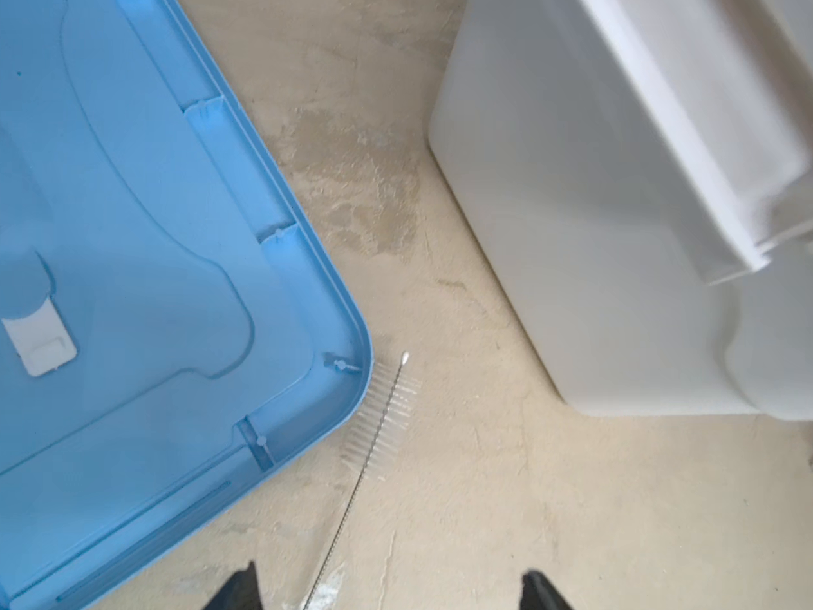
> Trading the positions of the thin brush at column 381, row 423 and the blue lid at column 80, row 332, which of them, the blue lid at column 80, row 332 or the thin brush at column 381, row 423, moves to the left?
the thin brush
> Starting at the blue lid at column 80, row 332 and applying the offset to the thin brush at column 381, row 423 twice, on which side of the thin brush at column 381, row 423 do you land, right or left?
right
